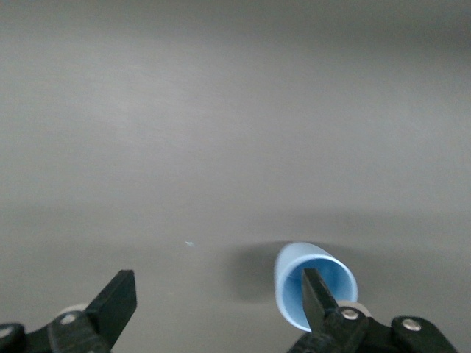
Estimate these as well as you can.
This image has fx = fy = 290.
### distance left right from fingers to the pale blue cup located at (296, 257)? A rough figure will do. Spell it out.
seventy-five millimetres right

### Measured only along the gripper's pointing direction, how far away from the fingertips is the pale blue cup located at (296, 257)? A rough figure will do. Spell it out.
one hundred forty-five millimetres

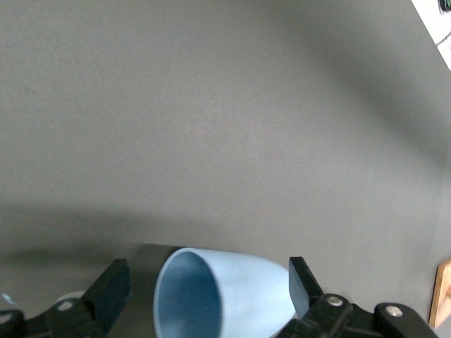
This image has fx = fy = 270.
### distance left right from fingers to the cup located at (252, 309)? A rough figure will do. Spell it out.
twenty-seven millimetres right

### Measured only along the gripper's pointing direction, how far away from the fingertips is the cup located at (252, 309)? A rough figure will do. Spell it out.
sixteen millimetres

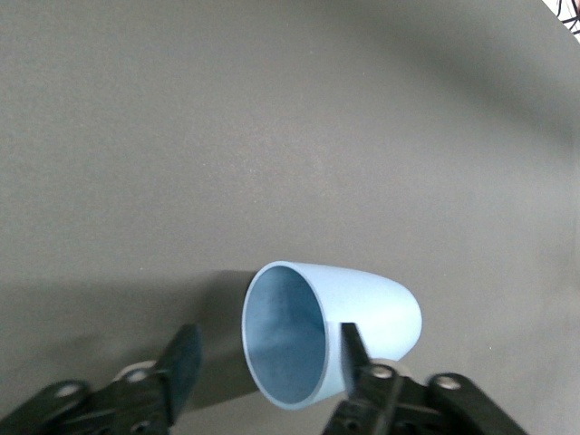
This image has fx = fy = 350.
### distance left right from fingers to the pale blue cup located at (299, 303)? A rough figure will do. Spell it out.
fourteen millimetres right

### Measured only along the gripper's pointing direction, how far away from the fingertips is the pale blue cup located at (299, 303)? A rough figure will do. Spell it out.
forty-nine millimetres

